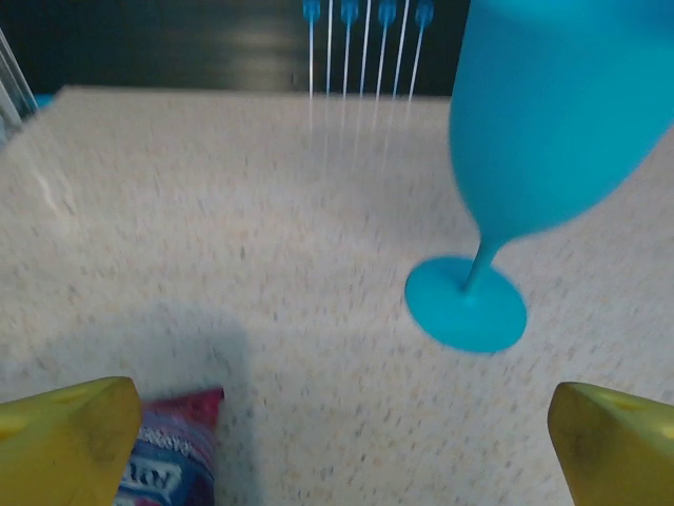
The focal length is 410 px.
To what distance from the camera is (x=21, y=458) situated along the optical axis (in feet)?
0.205

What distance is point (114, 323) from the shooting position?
0.764ft

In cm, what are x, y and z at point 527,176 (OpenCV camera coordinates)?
(7.0, -2.8, 15.0)

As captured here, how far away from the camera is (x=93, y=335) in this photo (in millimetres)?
226

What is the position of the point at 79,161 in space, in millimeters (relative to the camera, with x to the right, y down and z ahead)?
(-219, -77, 345)

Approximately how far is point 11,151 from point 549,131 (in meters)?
0.417

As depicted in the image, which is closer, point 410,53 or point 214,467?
point 214,467

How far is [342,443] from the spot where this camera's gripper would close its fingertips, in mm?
113

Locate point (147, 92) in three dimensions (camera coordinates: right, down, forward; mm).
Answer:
(-206, -174, 443)

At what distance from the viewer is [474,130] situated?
0.155m

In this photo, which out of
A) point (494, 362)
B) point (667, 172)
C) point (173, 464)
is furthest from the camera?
point (667, 172)

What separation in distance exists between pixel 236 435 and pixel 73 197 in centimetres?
23.3

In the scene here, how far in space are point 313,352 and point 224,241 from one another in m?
0.107

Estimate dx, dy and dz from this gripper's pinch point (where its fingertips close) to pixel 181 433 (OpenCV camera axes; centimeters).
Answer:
(-6.6, 4.1, 7.6)

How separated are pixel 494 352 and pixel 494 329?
1.5 centimetres

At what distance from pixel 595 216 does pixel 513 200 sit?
0.210 m

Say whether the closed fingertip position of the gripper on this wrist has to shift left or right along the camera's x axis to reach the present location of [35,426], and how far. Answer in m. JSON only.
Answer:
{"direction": "left", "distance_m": 0.053}

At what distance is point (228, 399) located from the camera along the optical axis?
20.5 cm

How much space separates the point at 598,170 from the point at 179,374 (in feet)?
0.686

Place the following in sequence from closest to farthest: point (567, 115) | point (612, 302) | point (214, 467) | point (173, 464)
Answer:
point (567, 115), point (173, 464), point (214, 467), point (612, 302)

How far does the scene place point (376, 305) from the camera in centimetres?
25.0

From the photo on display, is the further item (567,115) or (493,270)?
(493,270)

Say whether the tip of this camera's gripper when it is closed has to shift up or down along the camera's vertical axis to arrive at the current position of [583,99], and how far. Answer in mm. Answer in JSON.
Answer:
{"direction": "up", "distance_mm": 81}

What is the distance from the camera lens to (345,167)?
355 millimetres

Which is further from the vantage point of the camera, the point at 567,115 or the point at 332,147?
the point at 332,147

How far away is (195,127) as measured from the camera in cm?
39.4

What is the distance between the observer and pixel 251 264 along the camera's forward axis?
0.886 ft
